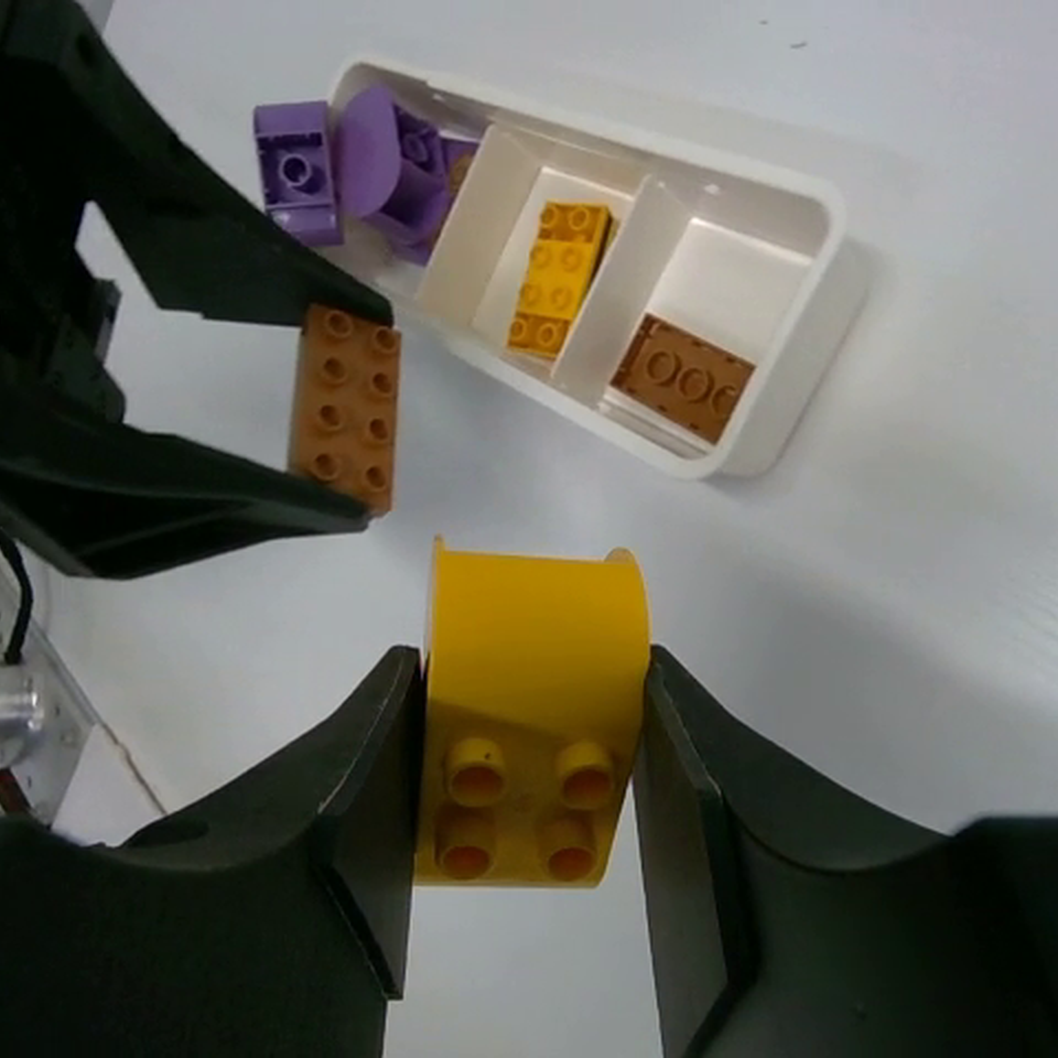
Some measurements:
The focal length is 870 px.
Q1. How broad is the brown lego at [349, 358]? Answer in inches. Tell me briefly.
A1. Maybe 1.2 inches.

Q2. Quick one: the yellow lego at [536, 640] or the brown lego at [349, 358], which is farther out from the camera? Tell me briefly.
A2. Farther: the brown lego

